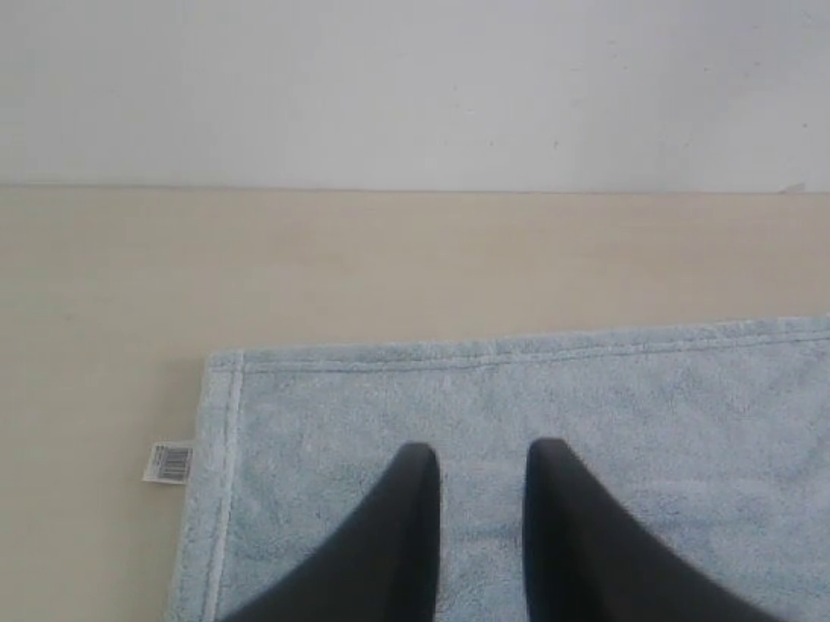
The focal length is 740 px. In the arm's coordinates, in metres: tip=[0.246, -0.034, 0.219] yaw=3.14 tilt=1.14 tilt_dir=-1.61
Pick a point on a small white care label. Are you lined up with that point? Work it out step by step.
Small white care label: pixel (169, 460)
Where the gripper would land if lowered straight down: below the image
Error right in the image ≈ -0.151 m
Error up in the image ≈ 0.173 m
Image right, in the arm's axes = (cos(yaw), sin(yaw)) = (cos(3.14), sin(3.14)) = (-1.000, 0.002)
Image up, in the arm's axes = (-sin(yaw), cos(yaw)) = (-0.002, -1.000)
Move = error right × image right + error up × image up = -0.151 × (-1.000, 0.002) + 0.173 × (-0.002, -1.000) = (0.151, -0.173) m
Target = tip + move = (0.246, -0.034) + (0.151, -0.173) = (0.397, -0.207) m
Distance to move = √(0.151² + (-0.173)²) = 0.230 m
Lined up (within 0.02 m)? 0.230 ≥ 0.02, so no
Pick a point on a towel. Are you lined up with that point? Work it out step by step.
Towel: pixel (683, 411)
Where the gripper would land if lowered straight down: below the image
Error right in the image ≈ 0.137 m
Error up in the image ≈ 0.217 m
Image right, in the arm's axes = (cos(yaw), sin(yaw)) = (cos(3.14), sin(3.14)) = (-1.000, 0.002)
Image up, in the arm's axes = (-sin(yaw), cos(yaw)) = (-0.002, -1.000)
Move = error right × image right + error up × image up = 0.137 × (-1.000, 0.002) + 0.217 × (-0.002, -1.000) = (-0.137, -0.217) m
Target = tip + move = (0.246, -0.034) + (-0.137, -0.217) = (0.109, -0.251) m
Distance to move = √((-0.137)² + (-0.217)²) = 0.257 m
Lined up (within 0.02 m)? 0.257 ≥ 0.02, so no
